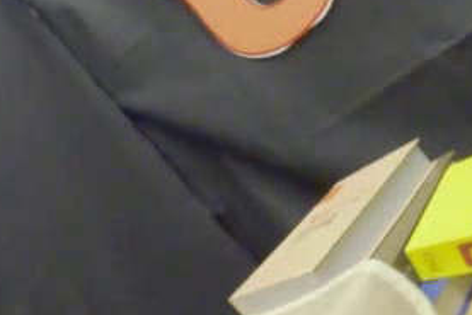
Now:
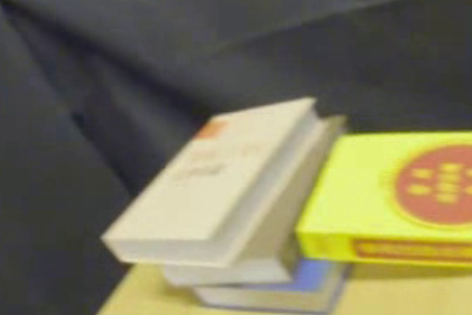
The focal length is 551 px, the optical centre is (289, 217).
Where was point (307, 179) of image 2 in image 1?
[417, 208]
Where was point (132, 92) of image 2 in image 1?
[263, 182]
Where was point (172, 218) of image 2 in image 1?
[288, 267]
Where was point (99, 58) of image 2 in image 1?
[230, 152]
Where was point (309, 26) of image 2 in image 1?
[409, 78]
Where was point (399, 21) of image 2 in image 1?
out of view
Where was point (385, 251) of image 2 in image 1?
out of view
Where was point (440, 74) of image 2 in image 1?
out of view
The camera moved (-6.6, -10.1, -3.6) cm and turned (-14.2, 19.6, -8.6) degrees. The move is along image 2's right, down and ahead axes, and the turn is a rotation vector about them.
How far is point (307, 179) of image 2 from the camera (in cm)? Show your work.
In image 1: (417, 208)
Lens distortion: too large to triangulate
Depth by eye: about 60.0 cm
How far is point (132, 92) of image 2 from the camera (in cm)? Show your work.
In image 1: (263, 182)
Lens distortion: too large to triangulate
Depth by eye: about 99.4 cm
